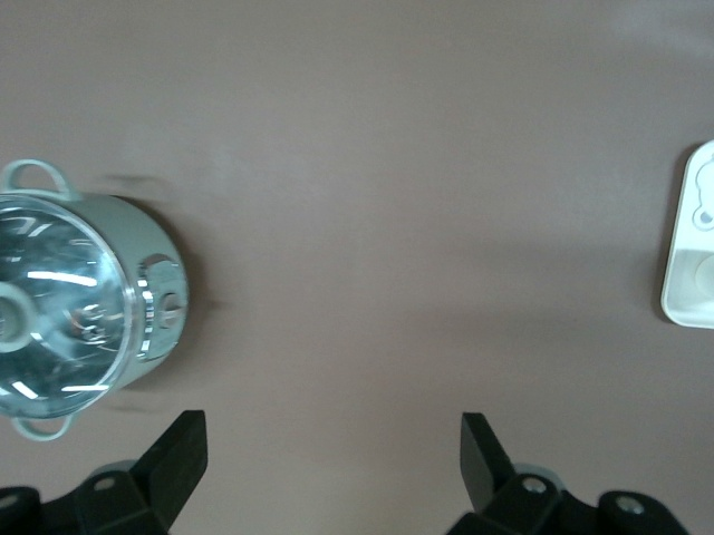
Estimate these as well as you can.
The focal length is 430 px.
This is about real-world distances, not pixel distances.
**Question:** I'm wondering how far point (377, 438) is from point (52, 22).
**Answer:** ~677 millimeters

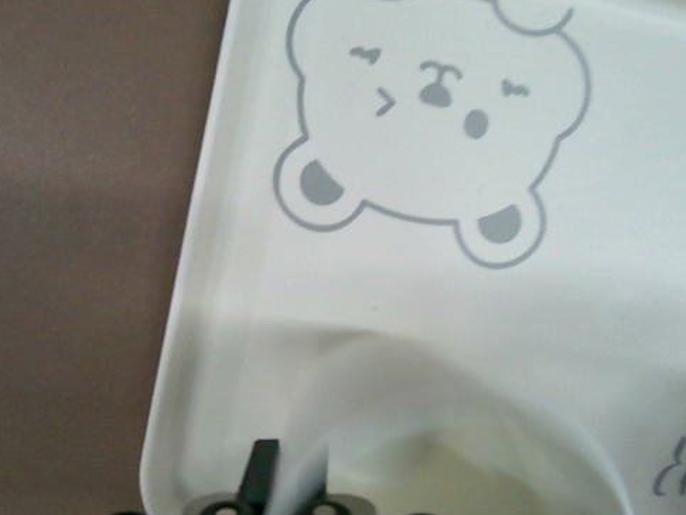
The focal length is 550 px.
**Question:** I'm wondering how far point (303, 214) is from point (505, 147).
**Answer:** ~72 millimeters

